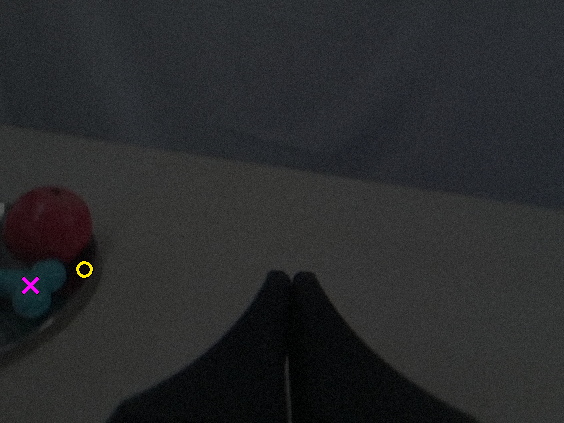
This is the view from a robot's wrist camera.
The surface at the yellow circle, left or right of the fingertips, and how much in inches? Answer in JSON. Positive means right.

{"right_in": -8.0}

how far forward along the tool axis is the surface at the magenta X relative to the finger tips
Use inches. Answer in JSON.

{"value_in": 9.6}

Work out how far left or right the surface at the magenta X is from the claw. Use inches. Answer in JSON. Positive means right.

{"right_in": -8.9}

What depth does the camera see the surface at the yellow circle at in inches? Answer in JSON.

{"value_in": 17.9}

